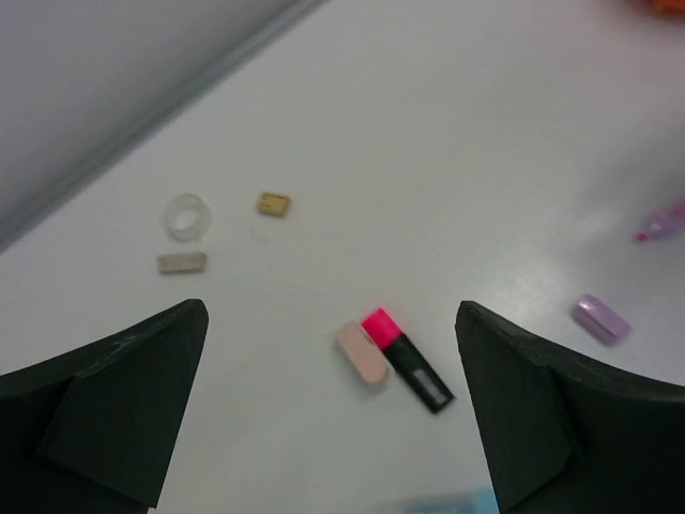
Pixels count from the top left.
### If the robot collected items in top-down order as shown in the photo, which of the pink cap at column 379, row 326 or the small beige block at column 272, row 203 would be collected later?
the pink cap

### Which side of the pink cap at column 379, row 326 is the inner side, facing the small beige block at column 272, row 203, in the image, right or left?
left

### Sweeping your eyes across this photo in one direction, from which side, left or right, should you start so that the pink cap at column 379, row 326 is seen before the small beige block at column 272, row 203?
right

